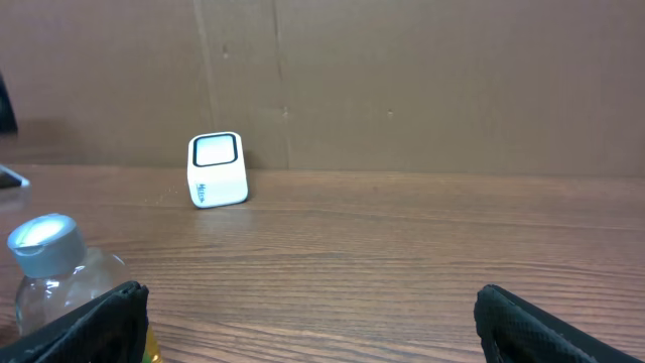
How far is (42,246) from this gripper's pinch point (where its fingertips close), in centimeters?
17.3

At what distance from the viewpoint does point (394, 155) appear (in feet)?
2.02

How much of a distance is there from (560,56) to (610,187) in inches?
9.02

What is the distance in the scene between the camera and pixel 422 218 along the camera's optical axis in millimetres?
474

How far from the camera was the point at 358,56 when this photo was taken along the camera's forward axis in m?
0.55

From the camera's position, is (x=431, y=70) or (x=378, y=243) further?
(x=431, y=70)

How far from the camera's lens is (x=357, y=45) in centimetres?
54.7

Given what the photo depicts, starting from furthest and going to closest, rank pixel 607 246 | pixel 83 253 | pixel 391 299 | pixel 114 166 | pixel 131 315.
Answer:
pixel 114 166 → pixel 607 246 → pixel 391 299 → pixel 83 253 → pixel 131 315

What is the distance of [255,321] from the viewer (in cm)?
31.9

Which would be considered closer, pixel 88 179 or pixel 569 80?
pixel 569 80

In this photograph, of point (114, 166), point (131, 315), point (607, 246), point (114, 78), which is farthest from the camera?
point (114, 166)

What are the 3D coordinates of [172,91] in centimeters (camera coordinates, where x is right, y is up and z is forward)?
(-28.8, 17.4, 63.9)

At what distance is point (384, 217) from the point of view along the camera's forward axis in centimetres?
48.2

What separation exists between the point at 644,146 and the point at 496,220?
0.32 metres

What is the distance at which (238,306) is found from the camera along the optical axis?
338 mm

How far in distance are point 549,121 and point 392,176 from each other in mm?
275

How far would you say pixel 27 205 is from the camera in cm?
57.2

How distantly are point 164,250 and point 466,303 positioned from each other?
36.9cm

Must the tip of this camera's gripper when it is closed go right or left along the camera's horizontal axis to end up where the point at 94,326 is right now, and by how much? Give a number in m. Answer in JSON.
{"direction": "left", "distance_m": 0.051}

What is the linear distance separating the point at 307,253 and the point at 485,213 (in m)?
0.27

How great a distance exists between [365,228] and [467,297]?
0.16 metres

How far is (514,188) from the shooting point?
1.792 feet

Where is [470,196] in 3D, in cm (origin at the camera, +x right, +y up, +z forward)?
(24.4, -2.6, 52.8)

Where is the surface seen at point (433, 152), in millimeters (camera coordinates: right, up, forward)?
(210, 50, 600)

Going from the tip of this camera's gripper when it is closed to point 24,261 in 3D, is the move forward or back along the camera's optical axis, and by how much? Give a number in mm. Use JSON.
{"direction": "forward", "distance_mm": 85}

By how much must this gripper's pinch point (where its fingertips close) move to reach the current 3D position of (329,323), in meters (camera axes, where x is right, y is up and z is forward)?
(0.009, -0.103, 0.219)

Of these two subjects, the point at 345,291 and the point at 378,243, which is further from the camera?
the point at 378,243
